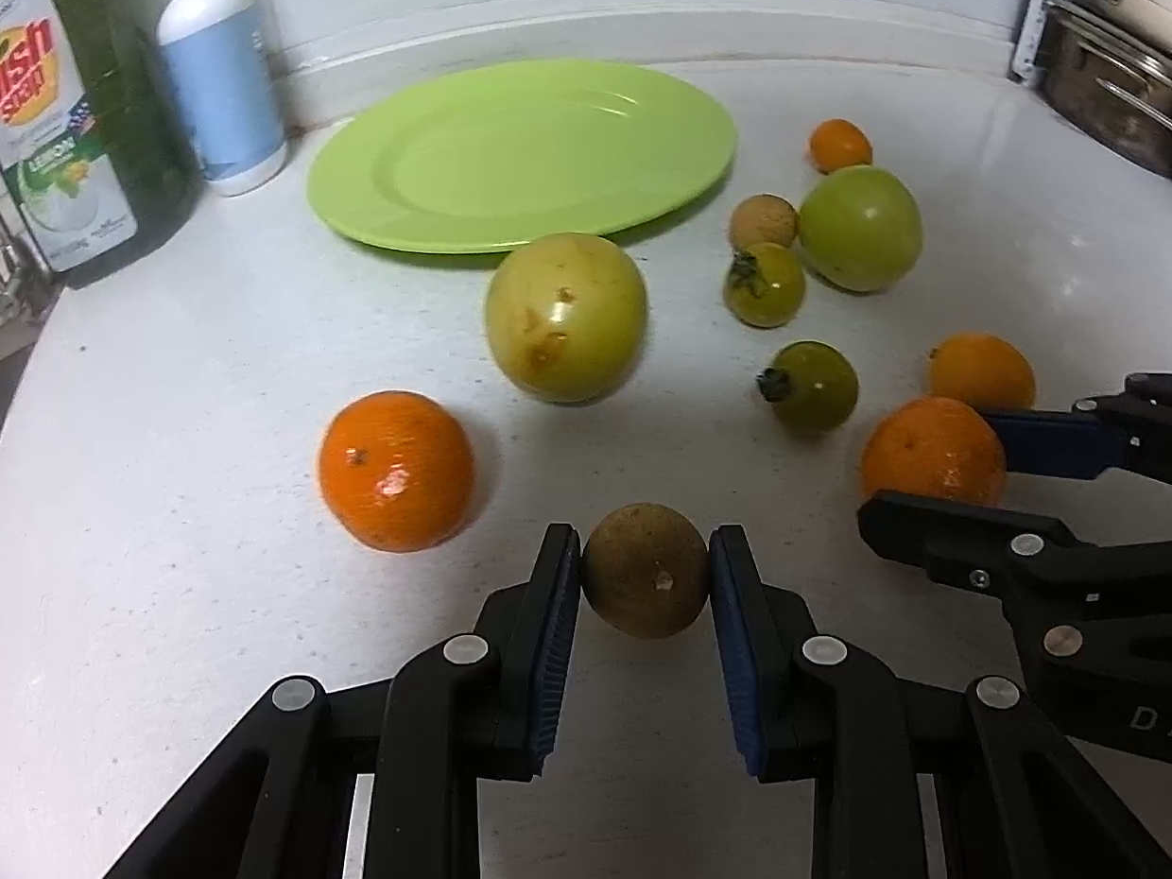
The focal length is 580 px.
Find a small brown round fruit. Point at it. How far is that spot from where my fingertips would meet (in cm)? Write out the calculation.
Where the fingertips would meet: at (642, 545), depth ≈ 13.1 cm
Small brown round fruit: at (646, 569), depth ≈ 10.8 cm
Ahead = object depth − fingertip depth = 10.8 − 13.1 = -2.3 cm
Right of the fingertips ≈ 0.1 cm
Down from the fingertips ≈ -0.1 cm
Distance = √(ahead² + right² + down²) = √((-2.3)² + 0.1² + (-0.1)²) = 2.3 cm
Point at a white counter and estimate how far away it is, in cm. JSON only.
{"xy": [179, 604], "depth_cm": 12.5}
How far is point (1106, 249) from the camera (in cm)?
27.2
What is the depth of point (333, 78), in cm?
31.2
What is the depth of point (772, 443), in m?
0.173
